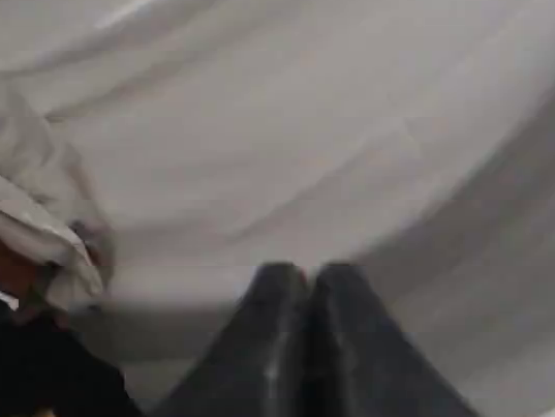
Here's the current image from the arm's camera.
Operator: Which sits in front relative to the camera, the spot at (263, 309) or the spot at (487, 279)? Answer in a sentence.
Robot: From the camera's viewpoint, the closer of the spot at (263, 309) and the spot at (487, 279) is the spot at (263, 309).
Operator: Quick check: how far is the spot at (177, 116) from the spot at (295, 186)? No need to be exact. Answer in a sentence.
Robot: The real-world distance between the spot at (177, 116) and the spot at (295, 186) is approximately 12 centimeters.
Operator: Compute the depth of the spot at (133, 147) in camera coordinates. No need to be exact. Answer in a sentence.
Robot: The distance from the camera to the spot at (133, 147) is 86 centimeters.
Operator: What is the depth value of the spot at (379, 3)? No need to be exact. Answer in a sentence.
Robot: The range from the camera to the spot at (379, 3) is 80 centimeters.
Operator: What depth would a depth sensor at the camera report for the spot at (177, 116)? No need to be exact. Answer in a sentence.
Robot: From the look of it, the spot at (177, 116) is 84 centimeters from the camera.
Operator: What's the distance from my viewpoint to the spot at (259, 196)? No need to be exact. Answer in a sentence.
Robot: From the viewpoint of this photo, the spot at (259, 196) is 83 centimeters away.
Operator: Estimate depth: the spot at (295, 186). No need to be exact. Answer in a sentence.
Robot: The z-distance from the camera to the spot at (295, 186) is 82 centimeters.
